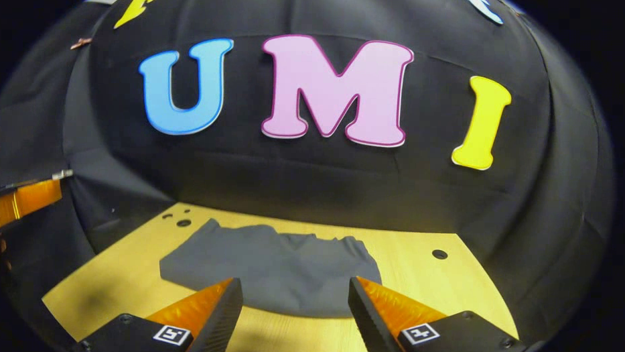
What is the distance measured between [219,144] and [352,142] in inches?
14.45

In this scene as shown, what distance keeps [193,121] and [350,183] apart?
48.6 cm

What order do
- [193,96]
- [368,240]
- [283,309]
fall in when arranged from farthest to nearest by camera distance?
[368,240]
[193,96]
[283,309]

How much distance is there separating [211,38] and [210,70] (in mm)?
106

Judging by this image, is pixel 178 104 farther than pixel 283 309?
Yes

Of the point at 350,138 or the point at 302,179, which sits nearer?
the point at 350,138

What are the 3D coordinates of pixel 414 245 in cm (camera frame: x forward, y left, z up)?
(58.8, -32.5, -23.9)

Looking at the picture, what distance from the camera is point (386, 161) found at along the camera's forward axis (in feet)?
1.808

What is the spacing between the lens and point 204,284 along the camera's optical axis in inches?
13.92

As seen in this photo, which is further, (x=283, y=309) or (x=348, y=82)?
(x=348, y=82)

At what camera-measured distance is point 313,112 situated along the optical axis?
1.632 feet

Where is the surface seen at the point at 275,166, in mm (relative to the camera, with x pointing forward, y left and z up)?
(596, 103, 30)

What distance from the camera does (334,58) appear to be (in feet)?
1.409

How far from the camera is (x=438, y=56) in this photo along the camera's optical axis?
38.8 centimetres

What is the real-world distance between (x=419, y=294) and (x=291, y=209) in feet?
1.577

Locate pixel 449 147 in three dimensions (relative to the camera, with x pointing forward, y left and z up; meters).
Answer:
(0.500, -0.376, 0.095)

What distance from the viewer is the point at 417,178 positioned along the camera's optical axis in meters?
0.567

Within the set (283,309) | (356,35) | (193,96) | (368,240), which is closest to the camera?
(283,309)

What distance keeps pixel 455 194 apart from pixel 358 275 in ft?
1.393

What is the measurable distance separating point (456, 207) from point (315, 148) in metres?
0.523

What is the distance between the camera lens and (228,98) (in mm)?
490

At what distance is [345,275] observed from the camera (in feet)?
1.428

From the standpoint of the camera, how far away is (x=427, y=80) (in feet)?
1.391
